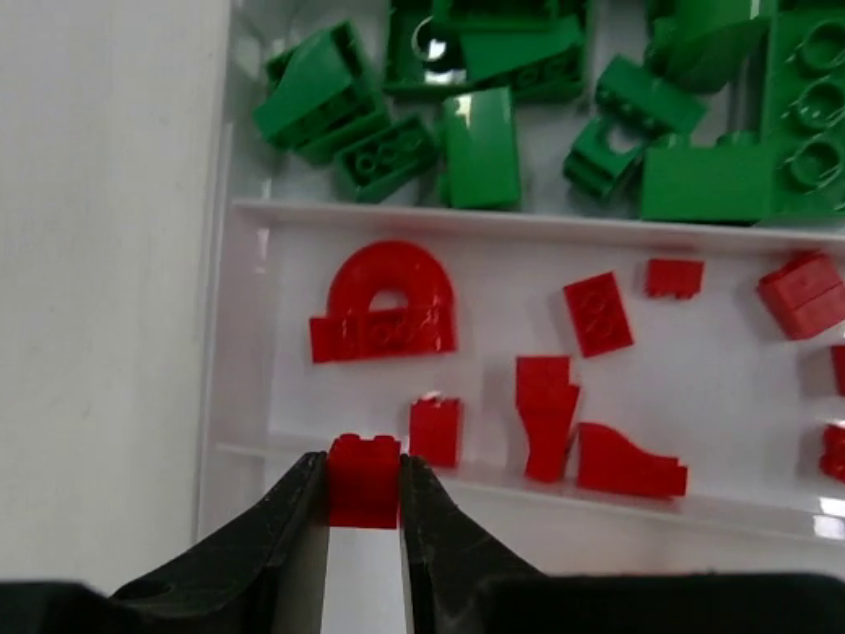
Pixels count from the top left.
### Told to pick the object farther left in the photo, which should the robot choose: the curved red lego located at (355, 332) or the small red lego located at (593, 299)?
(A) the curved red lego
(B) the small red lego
A

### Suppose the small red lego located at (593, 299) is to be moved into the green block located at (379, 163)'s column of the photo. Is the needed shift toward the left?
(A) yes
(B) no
A

